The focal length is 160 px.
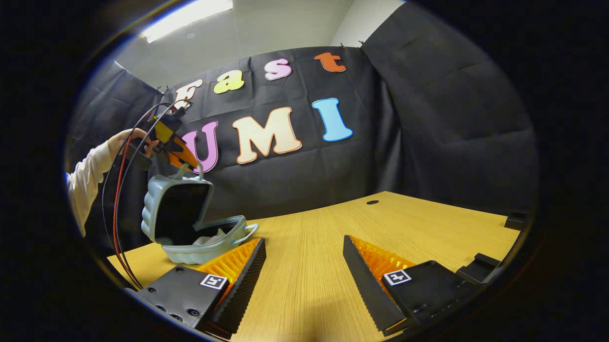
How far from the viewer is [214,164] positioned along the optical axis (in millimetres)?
767

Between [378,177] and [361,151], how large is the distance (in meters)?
0.197

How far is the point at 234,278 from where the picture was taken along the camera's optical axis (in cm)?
7.2

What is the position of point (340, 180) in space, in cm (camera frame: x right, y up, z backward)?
(18.4, -5.4, -78.2)

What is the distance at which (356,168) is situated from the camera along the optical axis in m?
0.784

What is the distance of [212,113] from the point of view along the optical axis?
0.773 meters

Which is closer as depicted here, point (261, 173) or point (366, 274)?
point (366, 274)

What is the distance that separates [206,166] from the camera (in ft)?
2.503

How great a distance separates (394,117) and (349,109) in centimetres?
27.7

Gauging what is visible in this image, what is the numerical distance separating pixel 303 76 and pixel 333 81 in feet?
0.593

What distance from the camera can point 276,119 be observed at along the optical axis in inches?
30.81

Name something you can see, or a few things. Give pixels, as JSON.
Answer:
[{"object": "wooden table", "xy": [323, 268]}, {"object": "small pale blue suitcase", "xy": [195, 228]}]

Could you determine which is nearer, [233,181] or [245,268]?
[245,268]

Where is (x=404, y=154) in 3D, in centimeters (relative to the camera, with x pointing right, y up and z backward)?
(58.2, 11.3, -78.5)

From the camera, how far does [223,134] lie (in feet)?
2.528

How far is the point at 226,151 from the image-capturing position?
77.4 centimetres

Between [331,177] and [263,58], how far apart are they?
1.001 metres
